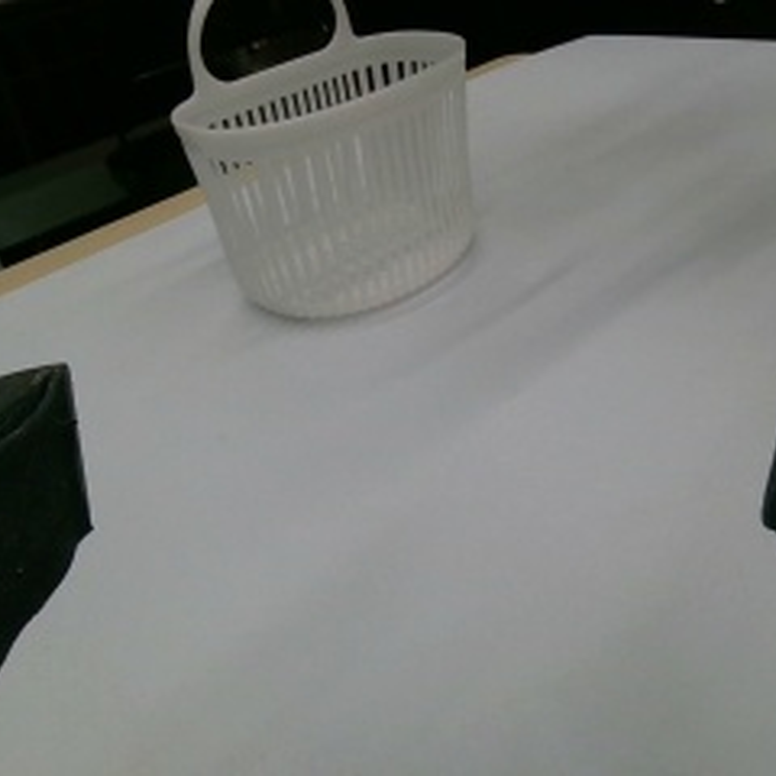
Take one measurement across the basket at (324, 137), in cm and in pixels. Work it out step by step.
Physical size ≈ 12.2 cm
Edges: (189, 158), (467, 158)
Size in the image = 467 - 189 = 278 px
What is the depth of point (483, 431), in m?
0.25
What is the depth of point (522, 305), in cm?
31.1
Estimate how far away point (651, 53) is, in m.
0.60
